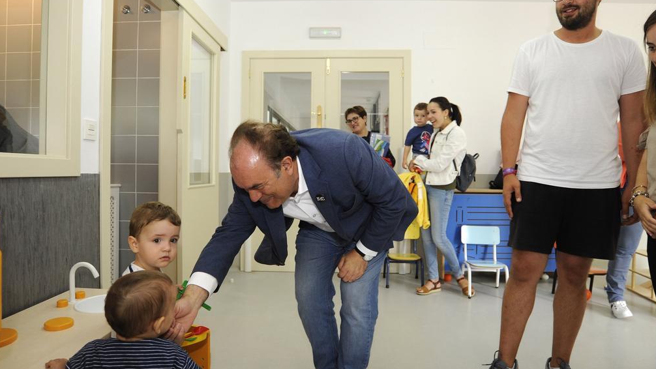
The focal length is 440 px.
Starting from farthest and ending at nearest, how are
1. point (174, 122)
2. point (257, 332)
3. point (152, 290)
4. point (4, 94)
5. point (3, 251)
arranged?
point (174, 122) → point (257, 332) → point (4, 94) → point (3, 251) → point (152, 290)

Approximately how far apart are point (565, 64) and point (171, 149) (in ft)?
7.93

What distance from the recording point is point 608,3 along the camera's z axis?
3.96m

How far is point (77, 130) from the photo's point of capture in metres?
1.81

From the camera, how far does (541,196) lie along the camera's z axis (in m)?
1.58

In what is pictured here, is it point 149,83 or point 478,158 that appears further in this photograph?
point 478,158

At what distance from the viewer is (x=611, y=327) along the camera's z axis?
258cm

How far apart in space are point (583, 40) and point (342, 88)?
2.65 m

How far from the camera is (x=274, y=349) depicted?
220cm

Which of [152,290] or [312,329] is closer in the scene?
[152,290]

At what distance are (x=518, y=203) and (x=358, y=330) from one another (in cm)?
76

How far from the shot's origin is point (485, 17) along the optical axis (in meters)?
4.01

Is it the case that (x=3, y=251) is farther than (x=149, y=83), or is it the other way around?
(x=149, y=83)

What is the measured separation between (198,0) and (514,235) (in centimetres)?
275

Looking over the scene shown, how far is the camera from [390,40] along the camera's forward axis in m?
4.03

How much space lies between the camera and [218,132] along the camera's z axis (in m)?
3.79

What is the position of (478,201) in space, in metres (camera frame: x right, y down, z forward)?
(1.26, 0.14, 3.69)

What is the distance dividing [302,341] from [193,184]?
5.01 feet

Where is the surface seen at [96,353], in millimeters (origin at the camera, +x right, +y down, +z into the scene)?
(-525, 383, 1027)

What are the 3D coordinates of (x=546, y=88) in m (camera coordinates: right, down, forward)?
(0.80, -0.35, 1.60)

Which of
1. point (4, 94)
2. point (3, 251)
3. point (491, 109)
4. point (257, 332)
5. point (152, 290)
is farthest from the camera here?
point (491, 109)

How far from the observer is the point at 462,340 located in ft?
7.73

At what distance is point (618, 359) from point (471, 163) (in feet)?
5.81
